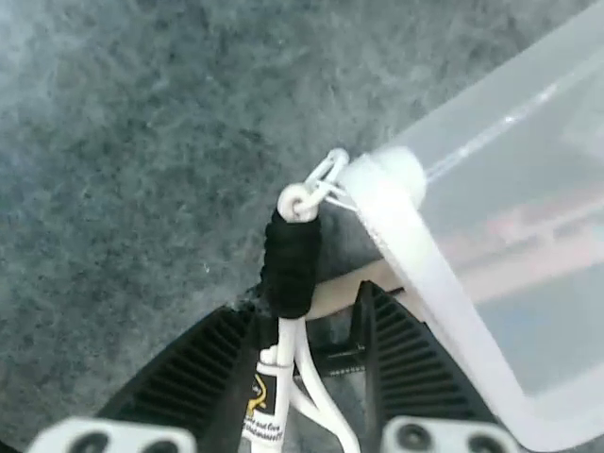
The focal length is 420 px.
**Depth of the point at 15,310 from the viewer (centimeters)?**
15.3 centimeters

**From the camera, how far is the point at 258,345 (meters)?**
0.118 meters

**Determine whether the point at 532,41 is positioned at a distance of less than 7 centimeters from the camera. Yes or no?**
no

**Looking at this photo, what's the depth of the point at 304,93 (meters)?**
0.143 meters

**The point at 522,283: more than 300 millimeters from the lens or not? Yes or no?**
no

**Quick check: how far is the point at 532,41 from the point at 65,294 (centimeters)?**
18.2 centimeters

